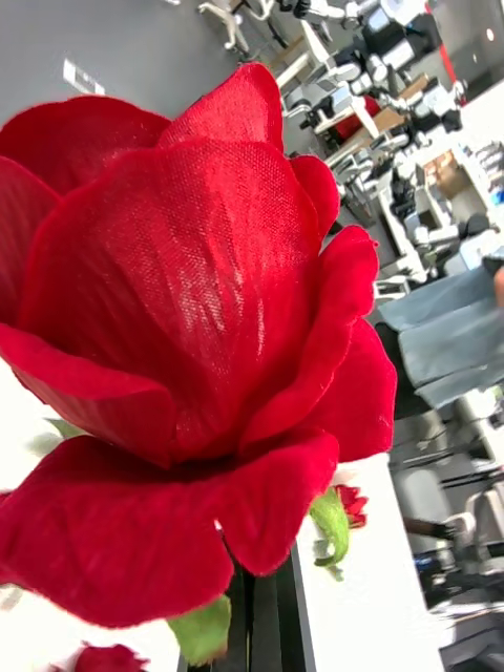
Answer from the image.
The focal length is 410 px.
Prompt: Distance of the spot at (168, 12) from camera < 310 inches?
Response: yes

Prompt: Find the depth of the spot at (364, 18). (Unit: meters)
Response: 2.273 meters

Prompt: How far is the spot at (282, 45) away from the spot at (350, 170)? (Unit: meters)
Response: 1.801 meters

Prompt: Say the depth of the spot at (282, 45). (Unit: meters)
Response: 4.327 meters

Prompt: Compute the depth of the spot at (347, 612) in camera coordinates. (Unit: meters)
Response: 0.656 meters

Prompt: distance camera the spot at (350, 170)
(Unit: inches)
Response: 145.6 inches

